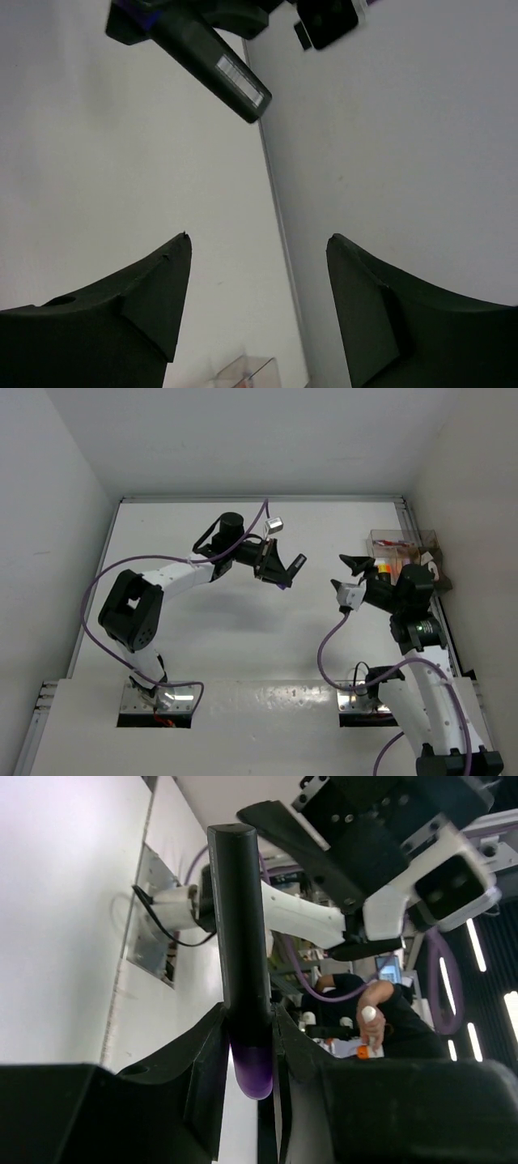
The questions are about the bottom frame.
To fit around the purple-capped highlighter @ 241,930, the fingers should spread 1.6 centimetres.
